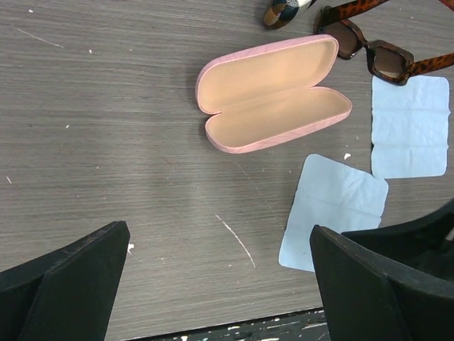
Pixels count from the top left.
<question>Tell the distance of the fingers tips to the pink case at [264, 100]. Answer in centimeters. Tell me briefly.</question>
<answer>23.0 centimeters.</answer>
<question>I need to know which of the light blue cloth at [339, 196] and the light-blue cloth at [410, 112] is closer to the gripper fingertips. Tell me briefly.</question>
<answer>I'd say the light blue cloth.</answer>
